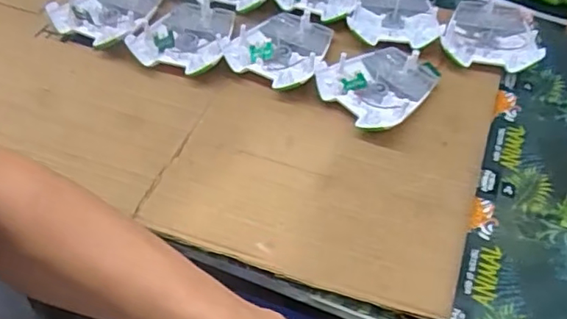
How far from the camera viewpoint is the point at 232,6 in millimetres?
610

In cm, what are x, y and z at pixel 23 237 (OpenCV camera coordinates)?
(-15.7, 4.7, 33.7)

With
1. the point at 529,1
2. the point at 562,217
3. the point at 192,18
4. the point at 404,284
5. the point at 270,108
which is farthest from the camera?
the point at 529,1

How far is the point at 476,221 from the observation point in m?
0.47

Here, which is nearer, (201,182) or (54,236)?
(54,236)

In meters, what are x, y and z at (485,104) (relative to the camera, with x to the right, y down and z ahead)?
(0.201, -0.054, 0.547)

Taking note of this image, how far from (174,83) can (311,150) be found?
0.521 feet

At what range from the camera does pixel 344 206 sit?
1.566 feet

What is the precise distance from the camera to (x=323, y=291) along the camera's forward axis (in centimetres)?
42.9

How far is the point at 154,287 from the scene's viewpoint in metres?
0.33

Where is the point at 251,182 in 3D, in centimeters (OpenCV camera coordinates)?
(-2.8, 2.1, 49.0)

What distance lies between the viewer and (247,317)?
33.2 cm

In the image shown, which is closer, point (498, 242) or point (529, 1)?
point (498, 242)

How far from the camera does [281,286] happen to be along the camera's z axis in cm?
44.3

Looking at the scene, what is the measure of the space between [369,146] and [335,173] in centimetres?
4.4

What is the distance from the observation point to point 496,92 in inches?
21.95

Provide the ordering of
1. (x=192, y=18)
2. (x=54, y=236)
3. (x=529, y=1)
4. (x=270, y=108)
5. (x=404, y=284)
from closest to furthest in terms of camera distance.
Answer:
(x=54, y=236) < (x=404, y=284) < (x=270, y=108) < (x=192, y=18) < (x=529, y=1)

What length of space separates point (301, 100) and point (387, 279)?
200 millimetres

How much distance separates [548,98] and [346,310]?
1.027 ft

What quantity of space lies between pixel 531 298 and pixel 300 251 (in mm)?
186

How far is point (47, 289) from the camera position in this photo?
1.185 ft

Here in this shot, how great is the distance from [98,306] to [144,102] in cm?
25.1
